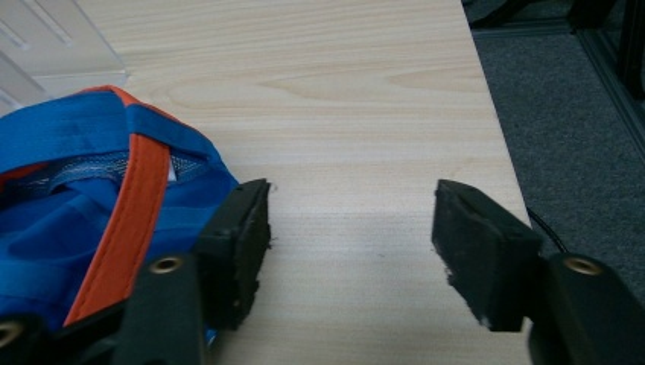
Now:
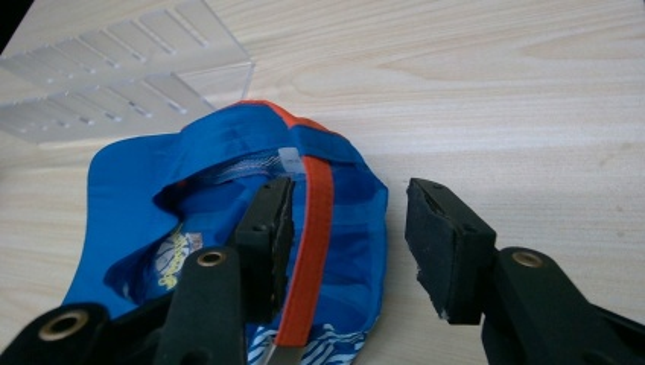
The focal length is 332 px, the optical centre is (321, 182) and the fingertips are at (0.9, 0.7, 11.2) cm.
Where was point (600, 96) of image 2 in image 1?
[449, 119]
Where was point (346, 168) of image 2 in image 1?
[196, 162]
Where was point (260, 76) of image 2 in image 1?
[134, 86]
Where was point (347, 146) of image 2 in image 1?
[203, 141]
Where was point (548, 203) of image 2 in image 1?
[408, 211]
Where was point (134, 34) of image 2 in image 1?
out of view
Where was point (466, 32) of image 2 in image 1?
[341, 61]
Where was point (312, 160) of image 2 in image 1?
[144, 140]
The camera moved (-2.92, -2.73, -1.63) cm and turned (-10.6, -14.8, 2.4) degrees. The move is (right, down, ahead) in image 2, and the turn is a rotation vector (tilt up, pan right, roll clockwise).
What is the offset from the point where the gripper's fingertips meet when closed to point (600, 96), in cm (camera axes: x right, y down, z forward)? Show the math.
In image 1: (449, 119)
Lens distortion: small
With the camera's turn undone = (449, 119) rotated by (10.6, 14.8, -2.4) degrees = (569, 27)
Shift in y = 27 − 96 = -69 px
Pixels from centre = 27 − 182 = -155 px
Depth = (focal length × move down − pixels from centre × move ahead) ÷ shift = (332 × (-2.73) − (-155) × (-1.63)) ÷ (-69) = (-906.36 − 252.65) ÷ (-69) = -1159.01 ÷ (-69) = 16.8 cm
Right of the camera = (x − centre x) × depth ÷ focal length = (600 − 321) × 16.8 ÷ 332 = 14.1 cm
Down from the camera = (y − centre y) × depth ÷ focal length = (96 − 182) × 16.8 ÷ 332 = -4.4 cm
Offset = (right, down, depth) − fingertips = (14.1, -4.4, 16.8) − (0.9, 0.7, 11.2) = (13.2, -5.1, 5.6) cm
If I closed now, would that point be between the fingertips? no
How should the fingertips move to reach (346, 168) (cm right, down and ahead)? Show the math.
In image 1: (196, 162)
Lens distortion: small
With the camera's turn undone = (196, 162) rotated by (10.6, 14.8, -2.4) degrees = (283, 105)
Shift in x = 283 − 346 = -63 px
Pixels from centre = 283 − 321 = -38 px
Depth = (focal length × move right − pixels from centre × move ahead) ÷ shift = (332 × (-2.92) − (-38) × (-1.63)) ÷ (-63) = (-969.44 − 61.94) ÷ (-63) = -1031.38 ÷ (-63) = 16.4 cm
Right of the camera = (x − centre x) × depth ÷ focal length = (346 − 321) × 16.4 ÷ 332 = 1.2 cm
Down from the camera = (y − centre y) × depth ÷ focal length = (168 − 182) × 16.4 ÷ 332 = -0.7 cm
Offset = (right, down, depth) − fingertips = (1.2, -0.7, 16.4) − (0.9, 0.7, 11.2) = (0.3, -1.4, 5.2) cm
If I closed now, would that point be between the fingertips? no
